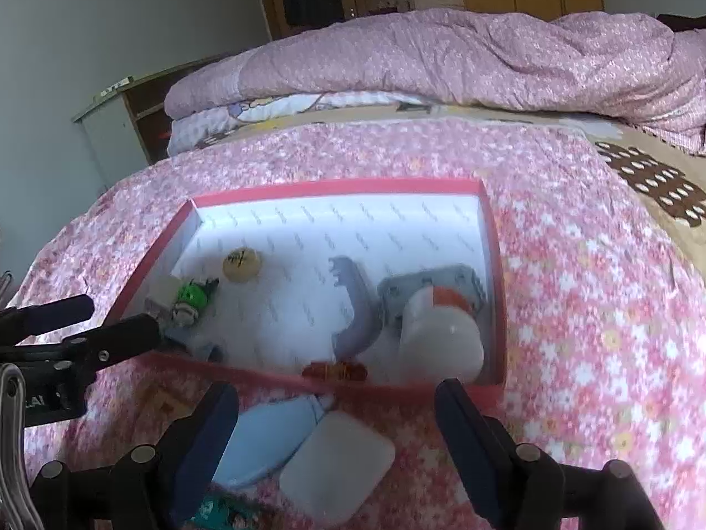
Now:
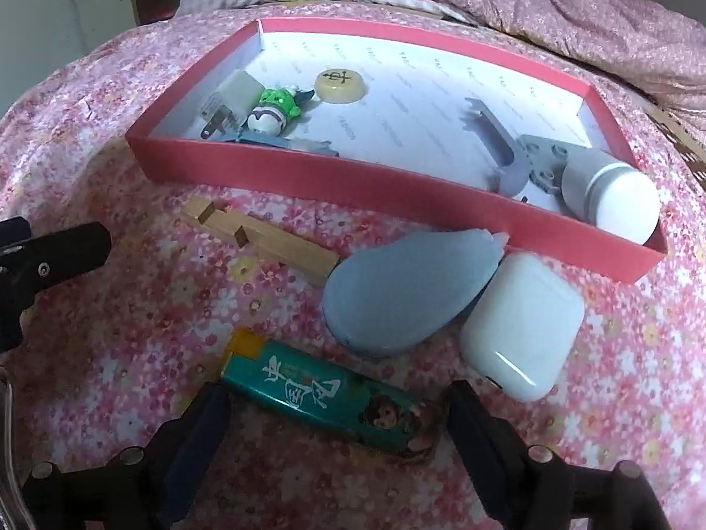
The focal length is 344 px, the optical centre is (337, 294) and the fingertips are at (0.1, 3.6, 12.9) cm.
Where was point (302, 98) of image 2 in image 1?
[211, 287]
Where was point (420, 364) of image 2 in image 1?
[263, 493]
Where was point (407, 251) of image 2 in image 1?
[248, 421]
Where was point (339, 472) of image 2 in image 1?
out of view
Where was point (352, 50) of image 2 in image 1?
[265, 214]
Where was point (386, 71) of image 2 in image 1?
[287, 233]
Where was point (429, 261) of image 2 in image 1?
[260, 428]
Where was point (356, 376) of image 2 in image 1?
[223, 499]
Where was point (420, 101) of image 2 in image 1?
[304, 265]
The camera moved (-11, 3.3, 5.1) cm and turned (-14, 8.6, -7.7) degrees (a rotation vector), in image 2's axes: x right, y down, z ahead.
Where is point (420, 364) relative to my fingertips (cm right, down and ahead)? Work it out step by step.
Same point in image 1: (263, 493)
Lens distortion: too large to triangulate
Estimated depth ≈ 12.5 cm
Right of the camera = (x - centre x) · depth / focal length = (420 - 337) · 12.5 / 344 = 3.0 cm
Down from the camera = (y - centre y) · depth / focal length = (364 - 294) · 12.5 / 344 = 2.5 cm
Offset = (right, down, depth) - fingertips = (3.0, 2.5, 12.5) - (0.1, 3.6, 12.9) = (2.9, -1.1, -0.4) cm
Would the fingertips close on that exact spot? maybe
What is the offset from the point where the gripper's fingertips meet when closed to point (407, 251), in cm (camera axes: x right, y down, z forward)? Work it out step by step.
Same point in image 1: (248, 421)
Lens distortion: small
With the camera's turn undone = (248, 421) rotated by (14, -8.6, 7.7) degrees = (186, 320)
Parallax in x = 186 - 407 = -221 px
Pixels from centre = 186 - 337 = -151 px
Depth = (focal length · move right - pixels from centre · move ahead) / parallax = (344 · (-11) - (-151) · 5.1) / (-221) = (-3784 - (-770.1)) / (-221) = -3013.9 / (-221) = 13.6 cm
Right of the camera = (x - centre x) · depth / focal length = (407 - 337) · 13.6 / 344 = 2.8 cm
Down from the camera = (y - centre y) · depth / focal length = (251 - 294) · 13.6 / 344 = -1.7 cm
Offset = (right, down, depth) - fingertips = (2.8, -1.7, 13.6) - (0.1, 3.6, 12.9) = (2.7, -5.3, 0.7) cm
Would the fingertips close on that exact spot? no
